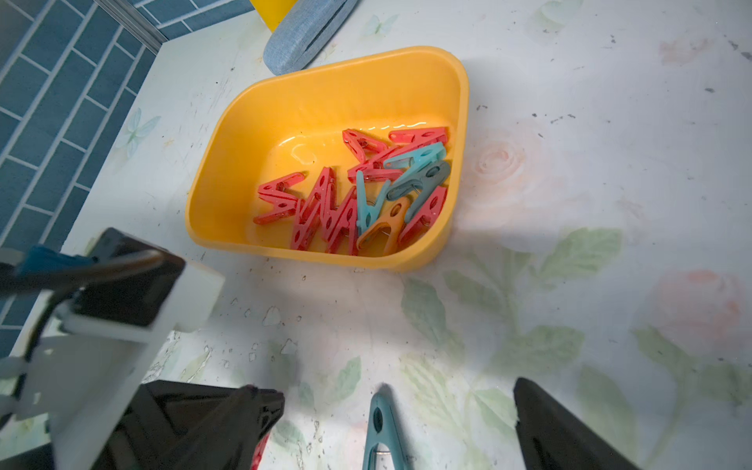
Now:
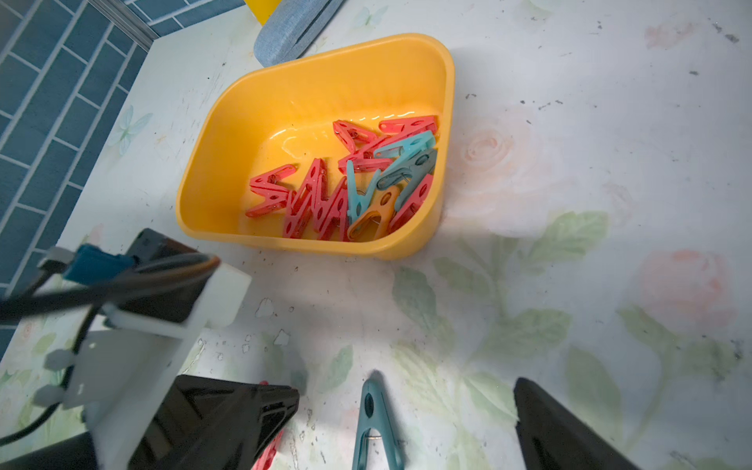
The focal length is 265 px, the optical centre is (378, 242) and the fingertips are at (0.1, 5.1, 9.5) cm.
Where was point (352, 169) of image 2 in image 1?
[361, 179]
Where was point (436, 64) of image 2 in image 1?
[449, 77]
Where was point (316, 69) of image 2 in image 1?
[327, 79]
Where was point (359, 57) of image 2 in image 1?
[371, 68]
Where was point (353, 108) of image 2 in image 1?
[362, 117]
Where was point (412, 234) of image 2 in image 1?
[425, 250]
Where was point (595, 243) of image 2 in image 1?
[609, 260]
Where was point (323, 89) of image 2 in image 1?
[333, 98]
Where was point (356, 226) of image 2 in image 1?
[365, 237]
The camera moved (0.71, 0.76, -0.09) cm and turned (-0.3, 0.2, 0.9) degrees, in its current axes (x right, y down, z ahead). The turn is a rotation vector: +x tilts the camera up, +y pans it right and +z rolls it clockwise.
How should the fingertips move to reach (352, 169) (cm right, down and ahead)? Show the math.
Same point in image 1: (361, 179)
Lens distortion: small
With the camera's turn undone = (361, 179) rotated by (0.3, -0.2, -0.9) degrees = (359, 178)
Disparity in y = 178 − 169 = 9 px, too small to triangulate
Depth by eye ≈ 24.4 cm
Right of the camera ≈ -2.4 cm
Down from the camera ≈ -6.3 cm
Offset = (right, down, depth) − fingertips = (-2.4, -6.3, 24.4) − (0.1, 5.1, 9.5) = (-2.5, -11.4, 14.9) cm
Is that point where the fingertips would close? no
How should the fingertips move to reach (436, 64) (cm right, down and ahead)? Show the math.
Same point in image 1: (449, 77)
Lens distortion: small, but non-square pixels can throw off triangulation
Depth by eye ≈ 20.0 cm
Right of the camera ≈ 4.4 cm
Down from the camera ≈ -12.5 cm
Offset = (right, down, depth) − fingertips = (4.4, -12.5, 20.0) − (0.1, 5.1, 9.5) = (4.3, -17.6, 10.5) cm
Is that point where the fingertips would close? no
